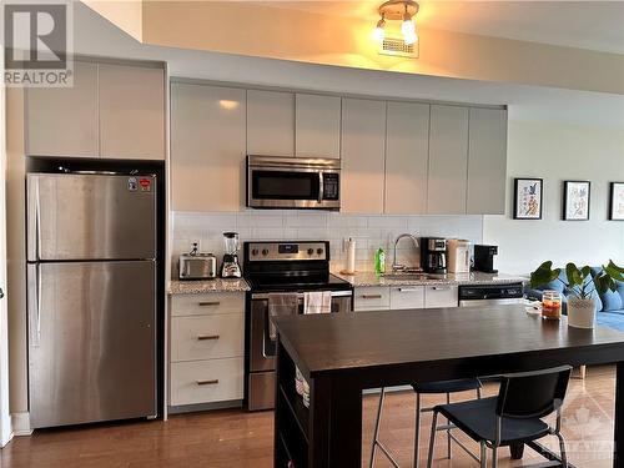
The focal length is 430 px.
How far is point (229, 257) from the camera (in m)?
3.480
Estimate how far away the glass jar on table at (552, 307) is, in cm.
220.5
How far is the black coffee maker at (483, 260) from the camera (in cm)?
407.4
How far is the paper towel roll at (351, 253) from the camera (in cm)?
381.6
